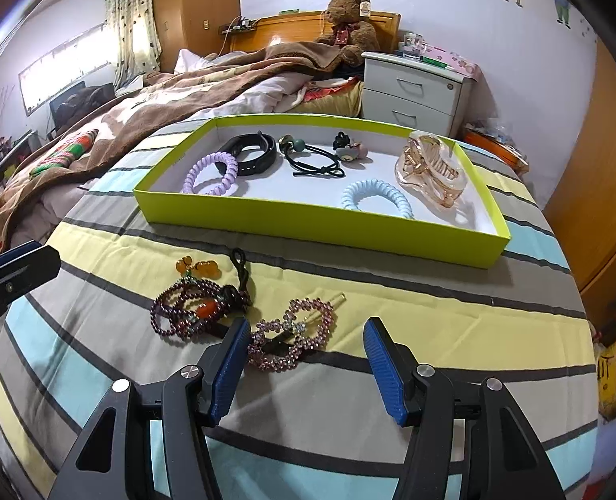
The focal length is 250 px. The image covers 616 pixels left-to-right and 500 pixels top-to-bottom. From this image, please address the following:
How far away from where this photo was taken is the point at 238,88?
2.051 feet

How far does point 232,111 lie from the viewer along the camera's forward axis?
0.54m

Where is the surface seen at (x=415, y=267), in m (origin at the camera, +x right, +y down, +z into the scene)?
(0.070, 0.011, 0.149)

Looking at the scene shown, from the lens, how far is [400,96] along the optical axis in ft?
2.52

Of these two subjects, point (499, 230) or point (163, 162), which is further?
point (163, 162)

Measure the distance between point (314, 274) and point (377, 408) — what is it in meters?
0.08

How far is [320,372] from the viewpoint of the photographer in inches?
4.27

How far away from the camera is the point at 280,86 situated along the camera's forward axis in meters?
0.67

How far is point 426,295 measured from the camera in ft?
0.44

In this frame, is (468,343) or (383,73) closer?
(468,343)

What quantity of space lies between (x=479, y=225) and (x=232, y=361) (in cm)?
19.9

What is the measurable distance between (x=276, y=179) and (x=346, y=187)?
0.201 ft

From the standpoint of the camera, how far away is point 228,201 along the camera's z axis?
0.14 m

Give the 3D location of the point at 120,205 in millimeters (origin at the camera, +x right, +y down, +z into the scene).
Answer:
(-194, -48, 199)

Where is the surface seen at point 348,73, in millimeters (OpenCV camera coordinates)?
(181, -788, 888)

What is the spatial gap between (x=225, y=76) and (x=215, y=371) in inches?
47.53

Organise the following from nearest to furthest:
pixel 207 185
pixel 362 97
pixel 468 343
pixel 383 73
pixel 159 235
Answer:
1. pixel 468 343
2. pixel 159 235
3. pixel 207 185
4. pixel 383 73
5. pixel 362 97

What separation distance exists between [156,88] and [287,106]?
43.81 inches

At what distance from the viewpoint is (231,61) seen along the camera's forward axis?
3.260 ft

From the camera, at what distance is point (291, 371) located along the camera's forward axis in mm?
109

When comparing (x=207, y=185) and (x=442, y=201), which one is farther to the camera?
(x=207, y=185)

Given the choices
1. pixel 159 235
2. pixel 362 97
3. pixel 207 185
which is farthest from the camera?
pixel 362 97

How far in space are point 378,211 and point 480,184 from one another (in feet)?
0.32
